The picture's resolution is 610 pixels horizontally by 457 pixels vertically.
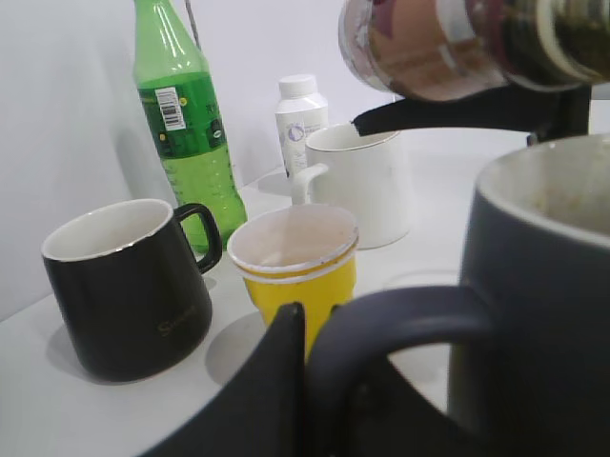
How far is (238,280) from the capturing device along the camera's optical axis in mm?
383

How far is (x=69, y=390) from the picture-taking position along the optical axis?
29.9cm

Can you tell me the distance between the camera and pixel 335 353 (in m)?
0.077

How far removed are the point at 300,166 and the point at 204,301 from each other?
23.1cm

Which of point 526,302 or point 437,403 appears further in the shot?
point 437,403

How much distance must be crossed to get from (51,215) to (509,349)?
1.393 ft

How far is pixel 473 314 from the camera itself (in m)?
0.076

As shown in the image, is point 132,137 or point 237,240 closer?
point 237,240

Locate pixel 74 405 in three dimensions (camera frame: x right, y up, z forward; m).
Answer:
(-0.139, -0.117, 0.286)

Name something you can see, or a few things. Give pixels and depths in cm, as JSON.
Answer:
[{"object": "green bottle", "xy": [186, 125], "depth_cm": 38.6}]

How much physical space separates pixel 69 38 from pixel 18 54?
0.045 metres

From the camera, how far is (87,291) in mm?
273

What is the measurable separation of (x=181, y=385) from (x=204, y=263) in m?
0.101

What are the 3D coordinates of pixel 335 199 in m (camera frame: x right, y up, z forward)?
(0.025, 0.010, 0.385)

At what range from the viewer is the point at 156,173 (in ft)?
1.605

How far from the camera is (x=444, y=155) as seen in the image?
0.562 metres

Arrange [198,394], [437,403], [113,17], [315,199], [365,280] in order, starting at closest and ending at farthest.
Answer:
[437,403] < [198,394] < [365,280] < [315,199] < [113,17]

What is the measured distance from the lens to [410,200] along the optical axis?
1.346 ft
